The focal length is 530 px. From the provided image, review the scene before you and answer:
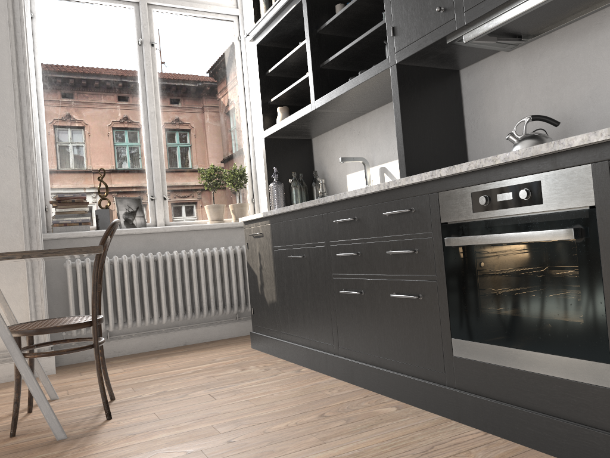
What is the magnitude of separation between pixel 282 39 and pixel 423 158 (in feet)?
6.10

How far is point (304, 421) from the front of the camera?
214 centimetres

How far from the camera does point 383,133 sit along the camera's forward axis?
3.30 m

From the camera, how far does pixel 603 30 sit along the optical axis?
2.03 metres

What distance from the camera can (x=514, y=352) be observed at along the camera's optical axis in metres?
1.75

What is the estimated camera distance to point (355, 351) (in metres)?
2.62

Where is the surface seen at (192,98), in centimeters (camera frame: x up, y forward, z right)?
(118, 461, -98)

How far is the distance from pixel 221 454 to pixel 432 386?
849mm

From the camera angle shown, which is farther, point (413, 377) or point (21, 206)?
point (21, 206)

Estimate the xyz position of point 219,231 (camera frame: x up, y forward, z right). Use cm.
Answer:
(2, 441, -71)

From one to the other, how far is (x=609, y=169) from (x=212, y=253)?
322cm

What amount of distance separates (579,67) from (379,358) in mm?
1486

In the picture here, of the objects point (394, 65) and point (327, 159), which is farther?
point (327, 159)

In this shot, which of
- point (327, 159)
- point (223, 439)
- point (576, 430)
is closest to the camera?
point (576, 430)

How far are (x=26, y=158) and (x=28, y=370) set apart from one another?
190cm

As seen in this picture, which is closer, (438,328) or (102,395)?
(438,328)

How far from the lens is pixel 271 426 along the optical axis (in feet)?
6.92

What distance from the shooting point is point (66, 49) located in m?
4.16

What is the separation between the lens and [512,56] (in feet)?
7.90

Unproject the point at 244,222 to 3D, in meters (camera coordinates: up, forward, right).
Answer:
(0.08, 3.83, -0.44)

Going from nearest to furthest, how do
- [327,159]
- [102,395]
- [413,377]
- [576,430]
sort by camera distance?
[576,430]
[413,377]
[102,395]
[327,159]

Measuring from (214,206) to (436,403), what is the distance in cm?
279

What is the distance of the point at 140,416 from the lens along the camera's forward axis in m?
2.40
